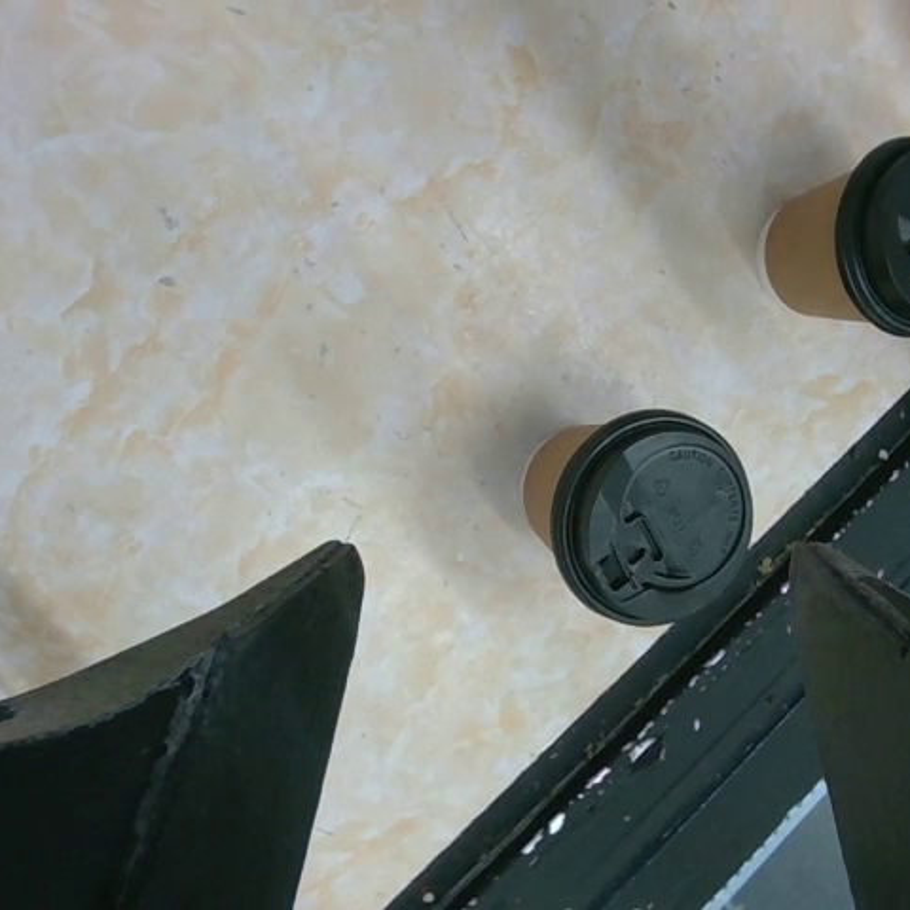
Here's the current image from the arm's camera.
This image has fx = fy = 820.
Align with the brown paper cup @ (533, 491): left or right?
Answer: left
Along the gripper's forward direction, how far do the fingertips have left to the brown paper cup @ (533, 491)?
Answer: 15.6cm
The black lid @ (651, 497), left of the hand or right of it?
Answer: right
